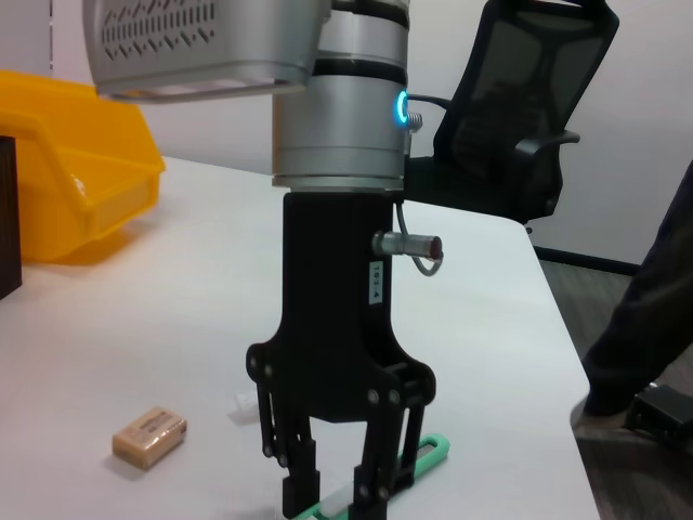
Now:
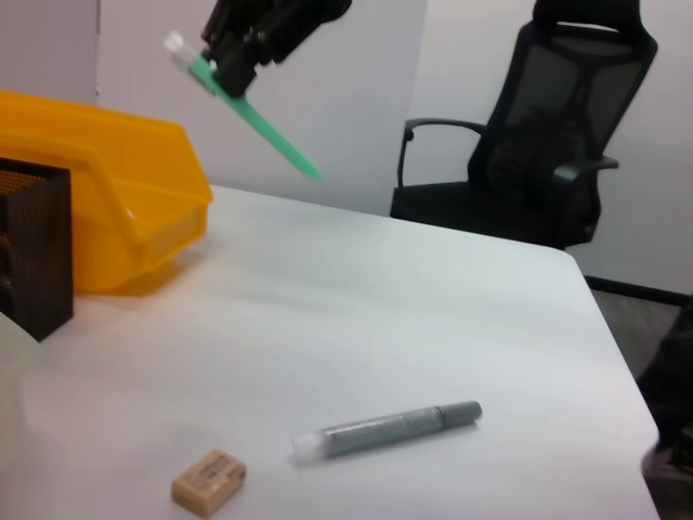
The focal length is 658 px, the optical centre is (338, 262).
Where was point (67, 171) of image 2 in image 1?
[12, 139]
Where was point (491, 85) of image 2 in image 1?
[457, 59]
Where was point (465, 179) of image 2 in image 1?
[430, 154]
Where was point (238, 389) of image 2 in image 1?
[185, 352]
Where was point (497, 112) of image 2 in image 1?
[462, 87]
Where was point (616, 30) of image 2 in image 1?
[579, 6]
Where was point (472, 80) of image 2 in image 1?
[438, 55]
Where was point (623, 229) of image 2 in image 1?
[585, 203]
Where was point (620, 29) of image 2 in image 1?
[583, 5]
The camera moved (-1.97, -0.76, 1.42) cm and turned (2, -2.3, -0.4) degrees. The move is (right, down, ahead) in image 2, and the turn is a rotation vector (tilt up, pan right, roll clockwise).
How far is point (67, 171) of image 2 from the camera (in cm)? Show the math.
Same point in image 1: (12, 139)
Lens distortion: small
Without the rotation = (12, 139) rotated by (-2, 2.3, 0.4) degrees = (47, 163)
Parallax in x = 47 − 67 = -20 px
Pixels from centre = 47 − 338 = -291 px
Depth = (focal length × move right − pixels from centre × move ahead) / parallax = (658 × (-1.97) − (-291) × 1.42) / (-20) = (-1296.26 − (-413.22)) / (-20) = -883.04 / (-20) = 44.2 cm
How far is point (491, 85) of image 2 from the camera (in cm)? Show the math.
Same point in image 1: (457, 59)
Lens distortion: small
Without the rotation = (457, 59) rotated by (-2, 2.3, 0.4) degrees = (484, 83)
Parallax in x = 484 − 491 = -7 px, too small to triangulate
Depth ≈ 252.3 cm
